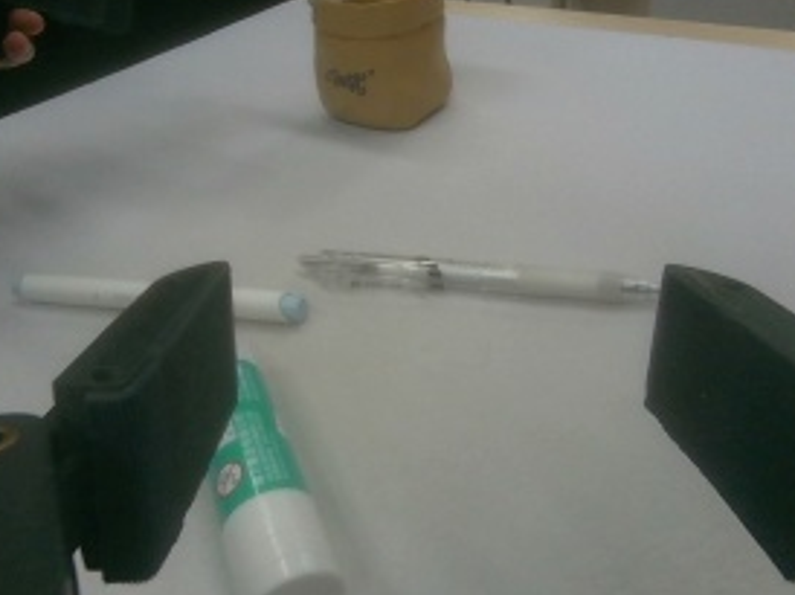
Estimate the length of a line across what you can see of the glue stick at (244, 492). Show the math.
True size ≈ 2.4 cm
Edge pixels: (214, 503), (300, 475)
Apparent size = √((300 - 214)² + (503 - 475)²) = 90 px
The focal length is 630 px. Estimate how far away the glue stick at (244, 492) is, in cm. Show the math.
Depth = focal length · true size / apparent size = 630 · 2.4 / 90 = 16.8 cm
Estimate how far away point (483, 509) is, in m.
0.18
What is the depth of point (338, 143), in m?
0.38
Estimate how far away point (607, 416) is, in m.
0.20
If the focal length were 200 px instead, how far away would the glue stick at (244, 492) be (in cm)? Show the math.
Depth = focal length · true size / apparent size = 200 · 2.4 / 90 = 5.3 cm
